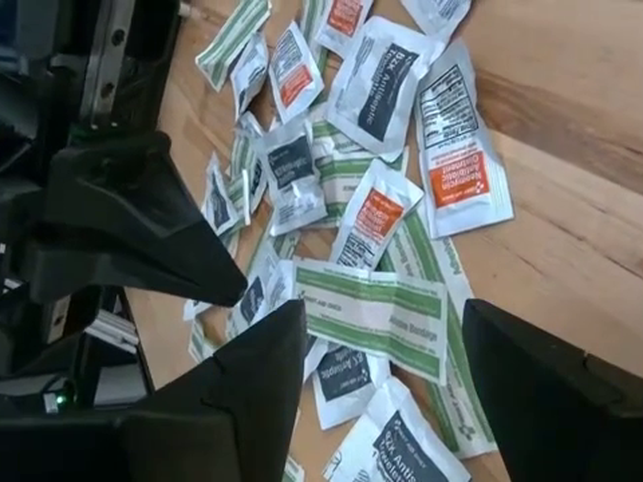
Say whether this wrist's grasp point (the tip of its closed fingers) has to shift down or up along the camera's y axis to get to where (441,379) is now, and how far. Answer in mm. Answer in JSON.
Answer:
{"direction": "down", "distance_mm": 30}

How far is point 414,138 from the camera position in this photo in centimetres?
16.7

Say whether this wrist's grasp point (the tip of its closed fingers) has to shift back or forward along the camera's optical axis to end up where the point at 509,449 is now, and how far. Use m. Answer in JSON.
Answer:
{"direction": "back", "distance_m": 0.028}

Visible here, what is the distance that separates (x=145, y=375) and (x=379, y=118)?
0.361 metres

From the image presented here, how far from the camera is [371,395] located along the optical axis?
172 millimetres

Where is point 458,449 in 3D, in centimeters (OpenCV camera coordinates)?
(4.5, 6.9, 13.9)

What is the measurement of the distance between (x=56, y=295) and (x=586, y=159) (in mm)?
201

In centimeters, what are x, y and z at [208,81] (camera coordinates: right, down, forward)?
(-9.0, -12.8, 34.9)

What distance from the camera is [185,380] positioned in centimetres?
6.7

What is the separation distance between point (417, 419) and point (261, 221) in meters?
0.146

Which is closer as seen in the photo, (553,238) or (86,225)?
(553,238)

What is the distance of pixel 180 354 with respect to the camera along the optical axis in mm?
352

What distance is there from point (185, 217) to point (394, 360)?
10.3 cm

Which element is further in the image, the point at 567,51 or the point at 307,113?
the point at 307,113

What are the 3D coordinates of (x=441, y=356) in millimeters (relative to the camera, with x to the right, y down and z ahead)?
(42, 40, 147)

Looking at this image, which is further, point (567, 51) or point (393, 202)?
point (393, 202)

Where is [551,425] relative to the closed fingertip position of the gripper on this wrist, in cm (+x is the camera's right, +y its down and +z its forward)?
(1.9, 1.1, -4.2)

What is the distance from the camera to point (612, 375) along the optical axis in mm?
63

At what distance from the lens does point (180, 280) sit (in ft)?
0.584

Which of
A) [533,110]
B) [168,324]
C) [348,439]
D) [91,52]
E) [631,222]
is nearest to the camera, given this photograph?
[631,222]

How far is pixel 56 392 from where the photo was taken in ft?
2.007

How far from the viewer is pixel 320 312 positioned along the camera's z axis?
198mm

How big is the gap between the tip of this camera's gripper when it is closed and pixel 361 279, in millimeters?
73

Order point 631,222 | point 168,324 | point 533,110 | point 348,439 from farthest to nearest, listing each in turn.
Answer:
1. point 168,324
2. point 348,439
3. point 533,110
4. point 631,222

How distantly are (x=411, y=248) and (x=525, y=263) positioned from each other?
4.5 cm

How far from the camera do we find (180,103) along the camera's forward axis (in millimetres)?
400

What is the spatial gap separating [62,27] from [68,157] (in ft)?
0.134
